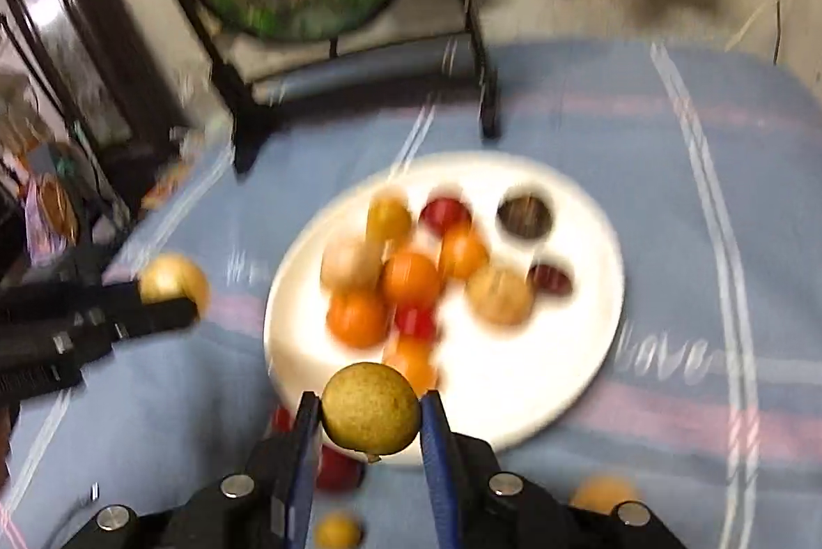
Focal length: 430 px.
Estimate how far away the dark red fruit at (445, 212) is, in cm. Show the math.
True span ≈ 3.7 cm
Opposite edges: (421, 223), (465, 204)
Span in the image = √((465 − 421)² + (223 − 204)²) = 48 px
Distance = focal length × true span ÷ span in the image = 430 × 3.7 ÷ 48 = 33.1 cm
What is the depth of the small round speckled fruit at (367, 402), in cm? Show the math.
True span ≈ 2.7 cm
Opposite edges: (354, 363), (385, 455)
Span in the image = √((385 − 354)² + (455 − 363)²) = 97 px
Distance = focal length × true span ÷ span in the image = 430 × 2.7 ÷ 97 = 12.0 cm
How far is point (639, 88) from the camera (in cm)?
37.1
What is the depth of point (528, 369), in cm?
25.1
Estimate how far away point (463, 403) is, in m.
0.254
